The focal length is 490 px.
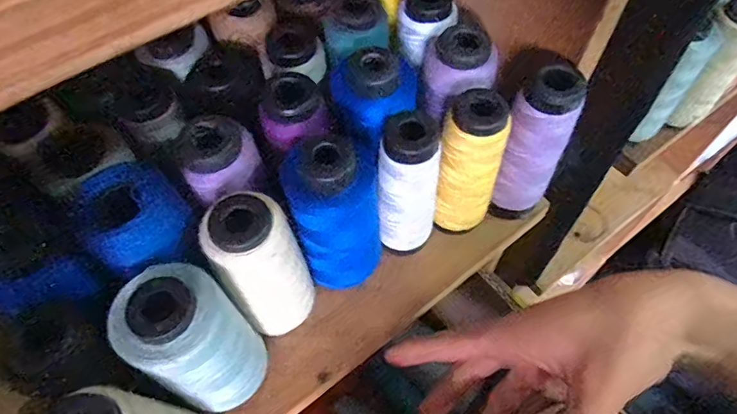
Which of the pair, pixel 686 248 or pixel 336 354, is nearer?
pixel 336 354

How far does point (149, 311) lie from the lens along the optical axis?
8.22 inches

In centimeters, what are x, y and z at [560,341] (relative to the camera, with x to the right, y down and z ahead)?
(9.6, 6.7, 24.5)

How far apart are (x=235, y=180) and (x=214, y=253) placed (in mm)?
49

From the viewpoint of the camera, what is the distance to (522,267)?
1.739 ft

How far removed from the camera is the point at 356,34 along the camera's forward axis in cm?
30.1

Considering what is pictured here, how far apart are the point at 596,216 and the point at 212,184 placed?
0.622 metres

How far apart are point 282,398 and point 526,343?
0.506 ft

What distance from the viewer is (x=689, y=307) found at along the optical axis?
0.235 metres

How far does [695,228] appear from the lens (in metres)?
1.078

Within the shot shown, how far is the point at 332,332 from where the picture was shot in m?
0.321

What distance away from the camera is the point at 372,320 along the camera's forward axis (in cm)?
33.7

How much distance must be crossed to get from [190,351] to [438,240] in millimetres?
196

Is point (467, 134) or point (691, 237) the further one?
point (691, 237)

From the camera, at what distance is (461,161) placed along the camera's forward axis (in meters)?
0.282

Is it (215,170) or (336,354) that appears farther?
(336,354)

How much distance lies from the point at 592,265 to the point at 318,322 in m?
0.851

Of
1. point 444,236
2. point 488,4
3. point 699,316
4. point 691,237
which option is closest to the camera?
point 699,316

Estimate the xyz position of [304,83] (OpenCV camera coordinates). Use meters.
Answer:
(-0.036, -0.069, 0.274)

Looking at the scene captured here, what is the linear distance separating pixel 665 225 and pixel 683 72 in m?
0.862

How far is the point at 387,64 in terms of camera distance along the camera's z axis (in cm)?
28.2

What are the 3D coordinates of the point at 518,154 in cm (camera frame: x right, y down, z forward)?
(9.2, -3.2, 30.0)

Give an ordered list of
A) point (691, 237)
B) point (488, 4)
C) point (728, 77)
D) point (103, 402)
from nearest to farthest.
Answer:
point (103, 402) < point (488, 4) < point (728, 77) < point (691, 237)
